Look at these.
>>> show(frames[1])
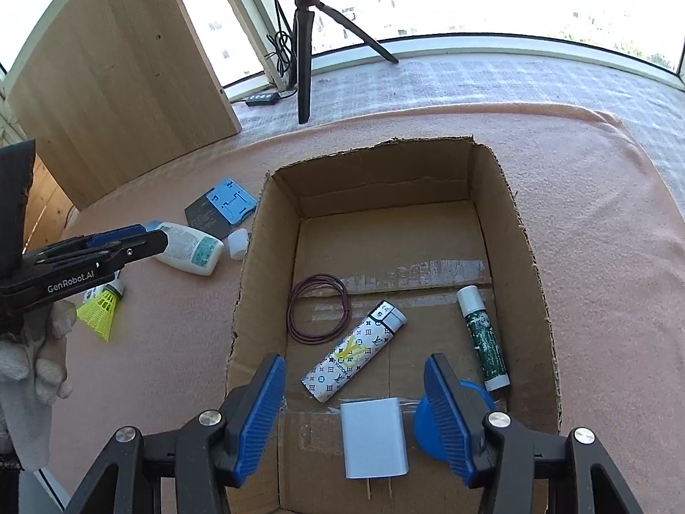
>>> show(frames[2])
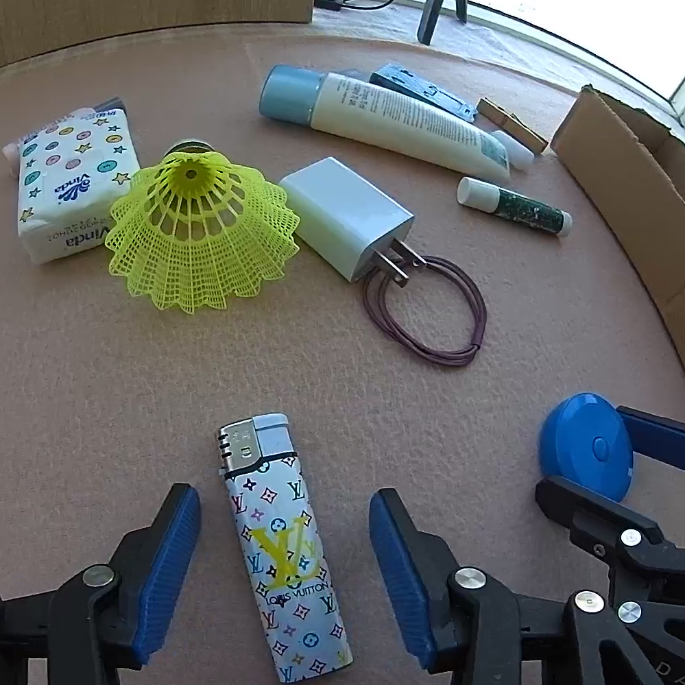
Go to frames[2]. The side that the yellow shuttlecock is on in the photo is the left.
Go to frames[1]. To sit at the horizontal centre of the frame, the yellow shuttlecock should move right.
